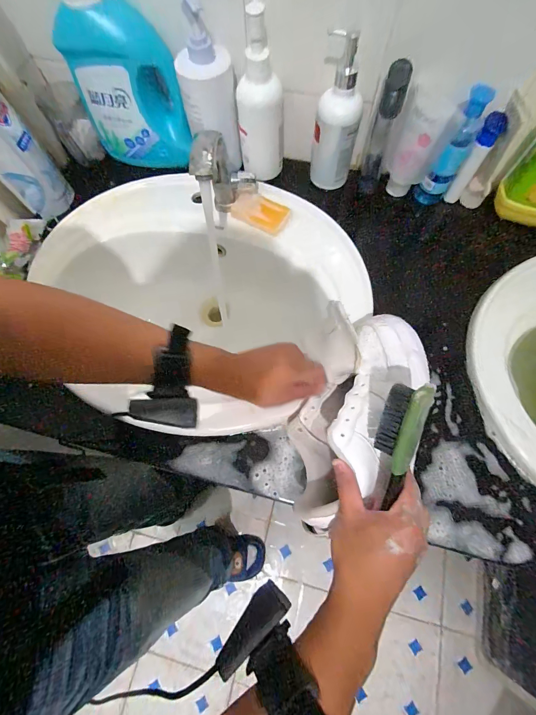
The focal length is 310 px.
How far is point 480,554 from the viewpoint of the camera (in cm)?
37.2

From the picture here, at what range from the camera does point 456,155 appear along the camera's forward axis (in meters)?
0.463

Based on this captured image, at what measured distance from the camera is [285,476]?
413 millimetres

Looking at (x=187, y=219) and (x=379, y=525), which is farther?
(x=187, y=219)

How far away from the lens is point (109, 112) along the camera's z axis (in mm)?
514

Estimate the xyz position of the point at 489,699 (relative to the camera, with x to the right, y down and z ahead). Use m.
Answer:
(0.589, 0.909, 0.825)

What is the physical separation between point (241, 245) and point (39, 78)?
1.344 feet

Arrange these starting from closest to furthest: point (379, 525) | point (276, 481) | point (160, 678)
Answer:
point (379, 525) → point (276, 481) → point (160, 678)

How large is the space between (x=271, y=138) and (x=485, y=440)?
0.546 metres

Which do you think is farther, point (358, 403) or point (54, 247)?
point (54, 247)

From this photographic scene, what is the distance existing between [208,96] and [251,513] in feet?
3.612

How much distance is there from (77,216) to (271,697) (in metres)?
0.660

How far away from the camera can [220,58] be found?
429 millimetres

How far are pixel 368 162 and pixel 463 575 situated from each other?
1.268 meters

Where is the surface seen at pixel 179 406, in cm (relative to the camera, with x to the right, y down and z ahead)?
(-9.3, 5.1, 32.5)

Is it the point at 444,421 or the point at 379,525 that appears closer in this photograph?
the point at 379,525

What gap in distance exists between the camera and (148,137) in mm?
541

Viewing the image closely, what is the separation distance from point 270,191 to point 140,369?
1.322ft

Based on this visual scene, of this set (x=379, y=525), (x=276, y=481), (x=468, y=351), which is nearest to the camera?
(x=379, y=525)

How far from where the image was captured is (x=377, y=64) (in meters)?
0.426

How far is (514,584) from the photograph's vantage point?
0.937 meters

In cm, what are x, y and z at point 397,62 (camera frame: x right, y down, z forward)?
(17.1, -39.0, 41.0)

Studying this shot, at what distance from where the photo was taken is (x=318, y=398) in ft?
1.339
